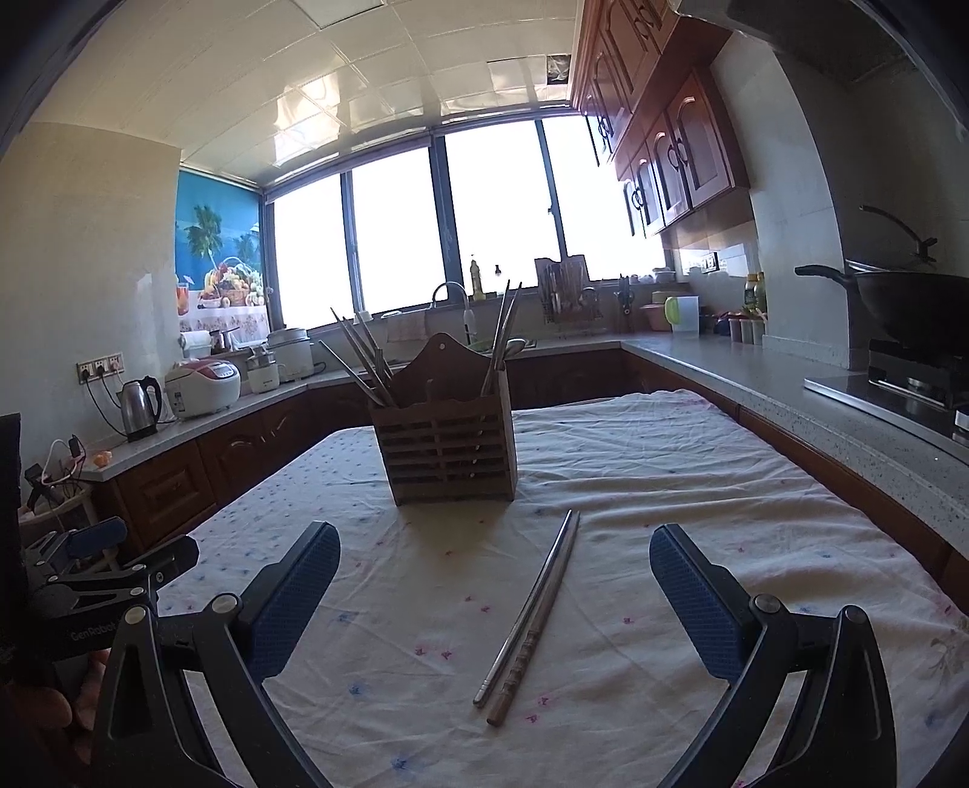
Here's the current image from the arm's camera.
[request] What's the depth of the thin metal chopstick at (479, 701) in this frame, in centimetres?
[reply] Around 15.9 centimetres
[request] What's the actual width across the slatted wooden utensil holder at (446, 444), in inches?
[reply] Around 6.0 inches
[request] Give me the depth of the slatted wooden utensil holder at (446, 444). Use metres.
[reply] Around 0.394 metres
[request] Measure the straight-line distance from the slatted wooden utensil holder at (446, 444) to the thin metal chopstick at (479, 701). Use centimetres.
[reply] Around 26.9 centimetres
